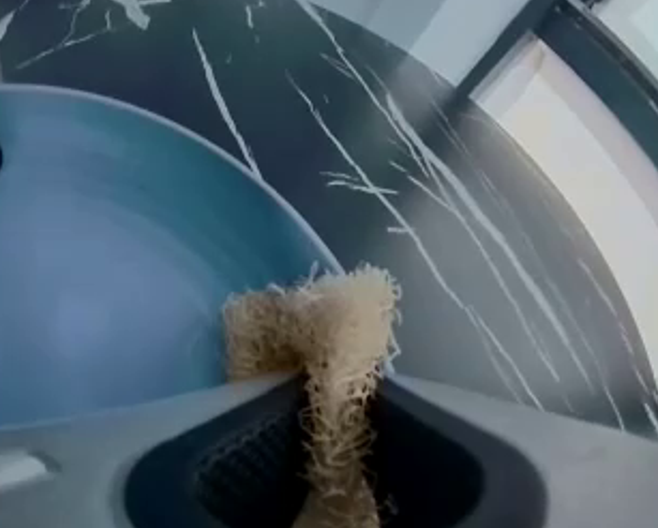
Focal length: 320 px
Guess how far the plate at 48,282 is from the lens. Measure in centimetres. 9.8 cm
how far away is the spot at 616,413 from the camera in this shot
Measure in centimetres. 21.8 cm
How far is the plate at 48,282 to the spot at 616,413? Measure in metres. 0.389 m
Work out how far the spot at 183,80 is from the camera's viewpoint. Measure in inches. 6.9 in
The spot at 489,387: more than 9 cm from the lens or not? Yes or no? Yes
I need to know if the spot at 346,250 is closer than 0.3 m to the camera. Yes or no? Yes
